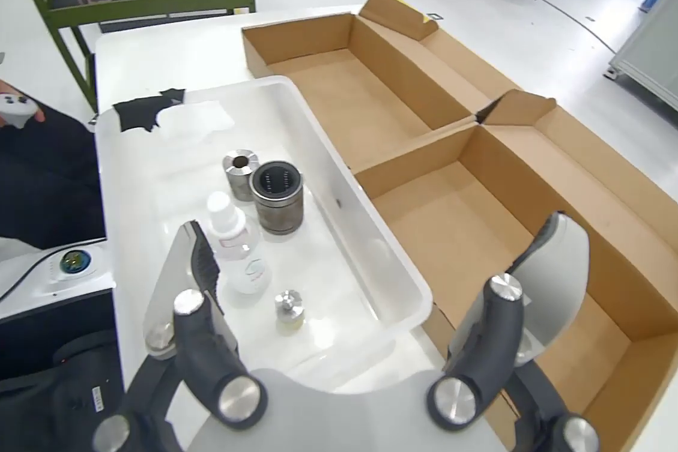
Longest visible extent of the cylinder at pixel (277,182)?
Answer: About 8.0 cm.
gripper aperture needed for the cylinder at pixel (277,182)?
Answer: About 4.7 cm.
